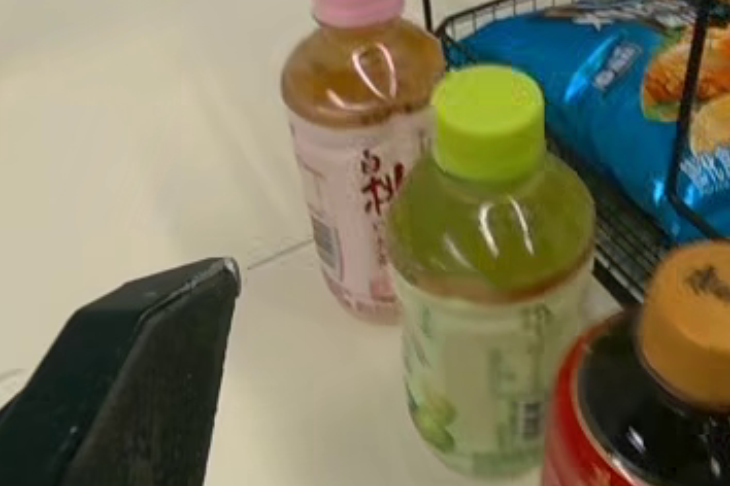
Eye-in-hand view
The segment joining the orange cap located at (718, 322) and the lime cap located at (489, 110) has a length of 7.9 cm.
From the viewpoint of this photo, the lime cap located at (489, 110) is 20.7 cm away.
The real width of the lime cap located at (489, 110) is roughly 2.7 cm.
